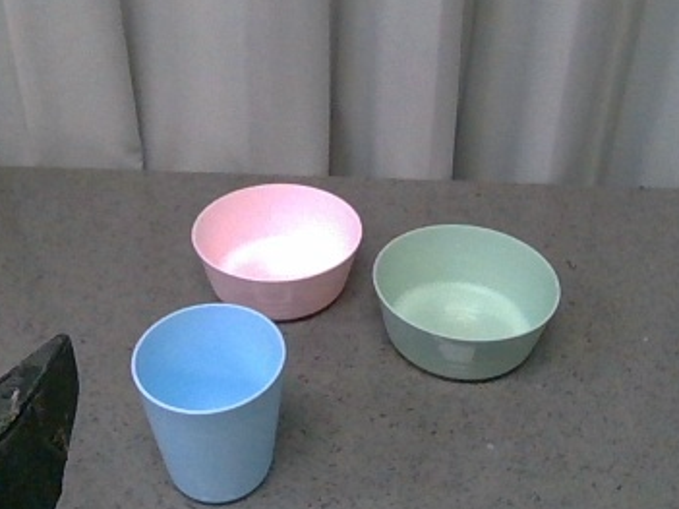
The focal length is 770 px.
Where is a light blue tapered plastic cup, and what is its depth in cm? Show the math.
Pixel: (207, 362)
Edges: (208, 304), (208, 502)
Span in the image = 502 - 304 = 198 px
Actual span ≈ 10.1 cm
Distance from the camera = focal length × actual span / span in the image = 770 × 10.1 / 198 = 39.3 cm
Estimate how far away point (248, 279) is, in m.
0.498
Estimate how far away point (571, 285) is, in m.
0.564
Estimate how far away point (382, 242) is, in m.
0.613
